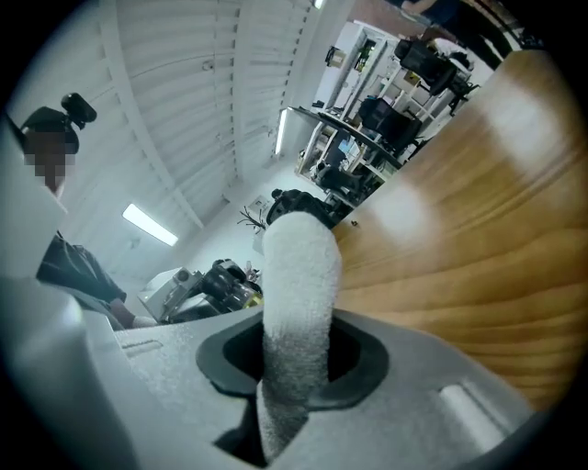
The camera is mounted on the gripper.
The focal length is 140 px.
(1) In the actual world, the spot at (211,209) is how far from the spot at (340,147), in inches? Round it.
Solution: About 125 inches apart.
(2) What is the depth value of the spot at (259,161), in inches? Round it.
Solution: Somewhere near 139 inches.
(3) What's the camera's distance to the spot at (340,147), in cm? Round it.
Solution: 232 centimetres.
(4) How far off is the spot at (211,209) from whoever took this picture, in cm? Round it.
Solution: About 304 centimetres from the camera.
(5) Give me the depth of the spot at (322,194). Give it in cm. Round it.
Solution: Looks like 378 centimetres.
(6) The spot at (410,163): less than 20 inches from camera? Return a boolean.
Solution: True
